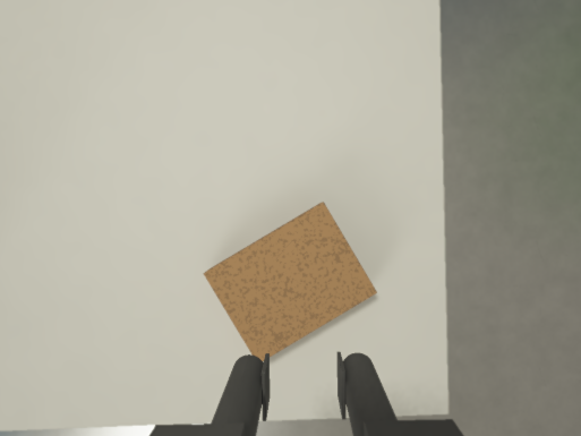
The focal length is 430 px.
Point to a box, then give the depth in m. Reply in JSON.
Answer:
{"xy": [290, 282], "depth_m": 0.461}

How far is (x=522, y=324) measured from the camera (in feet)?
4.26

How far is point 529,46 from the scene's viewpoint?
1277 millimetres

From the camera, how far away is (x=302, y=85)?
1.615ft

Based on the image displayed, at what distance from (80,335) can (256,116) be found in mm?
320

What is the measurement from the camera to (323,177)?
495mm

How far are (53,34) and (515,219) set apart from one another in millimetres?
1257

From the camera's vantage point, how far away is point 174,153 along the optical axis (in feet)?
1.62

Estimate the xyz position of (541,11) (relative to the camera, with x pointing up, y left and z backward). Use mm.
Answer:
(621, -757, -1274)

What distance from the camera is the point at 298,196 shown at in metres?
0.50

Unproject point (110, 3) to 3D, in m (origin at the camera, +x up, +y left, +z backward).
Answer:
(0.242, 0.203, -0.491)

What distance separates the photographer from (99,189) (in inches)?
19.54

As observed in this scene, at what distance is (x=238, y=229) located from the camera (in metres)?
0.50
